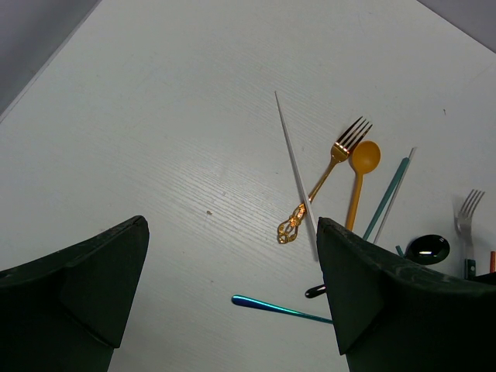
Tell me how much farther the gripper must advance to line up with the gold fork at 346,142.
9.3 in.

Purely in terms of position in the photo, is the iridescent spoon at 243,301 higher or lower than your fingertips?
Lower.

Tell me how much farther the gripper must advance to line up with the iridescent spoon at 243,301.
1.6 in.

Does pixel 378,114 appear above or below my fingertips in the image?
Above.

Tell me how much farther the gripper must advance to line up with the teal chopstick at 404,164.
8.9 in.

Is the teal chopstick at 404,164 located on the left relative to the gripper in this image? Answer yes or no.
No.

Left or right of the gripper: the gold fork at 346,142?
Right.

